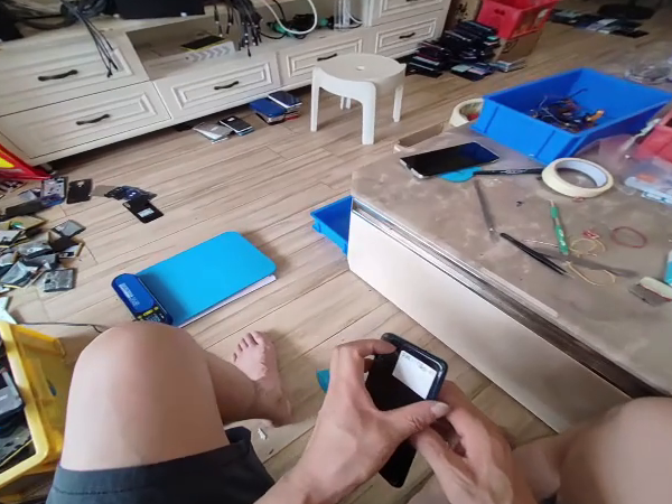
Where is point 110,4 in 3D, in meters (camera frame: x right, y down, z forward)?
(-0.637, -0.928, 0.903)

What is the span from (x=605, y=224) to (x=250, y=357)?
715mm

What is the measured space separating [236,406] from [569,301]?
1.509ft

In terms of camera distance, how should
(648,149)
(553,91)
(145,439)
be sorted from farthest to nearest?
(553,91) → (648,149) → (145,439)

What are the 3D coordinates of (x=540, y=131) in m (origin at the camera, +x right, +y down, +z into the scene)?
(0.342, -0.270, 0.582)

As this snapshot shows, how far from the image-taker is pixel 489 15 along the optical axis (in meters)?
1.570

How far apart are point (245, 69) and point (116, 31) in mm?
441

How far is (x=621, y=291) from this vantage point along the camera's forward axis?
0.459 meters

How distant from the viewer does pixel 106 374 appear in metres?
0.297

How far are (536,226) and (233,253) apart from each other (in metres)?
0.715

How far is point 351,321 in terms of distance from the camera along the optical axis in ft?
2.816

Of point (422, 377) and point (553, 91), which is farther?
point (553, 91)

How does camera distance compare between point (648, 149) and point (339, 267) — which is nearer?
point (648, 149)

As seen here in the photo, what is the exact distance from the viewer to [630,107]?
25.74 inches

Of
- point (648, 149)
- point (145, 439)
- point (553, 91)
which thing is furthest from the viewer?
point (553, 91)

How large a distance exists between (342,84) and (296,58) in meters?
0.421

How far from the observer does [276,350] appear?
0.790 metres

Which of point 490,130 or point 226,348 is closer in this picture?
point 490,130

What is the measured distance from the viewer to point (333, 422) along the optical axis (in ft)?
0.969

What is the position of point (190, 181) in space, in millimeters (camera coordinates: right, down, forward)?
(-503, -326, 1172)

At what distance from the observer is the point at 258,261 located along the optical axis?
0.926 meters

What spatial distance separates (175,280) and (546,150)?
884mm

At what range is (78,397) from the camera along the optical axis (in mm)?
297
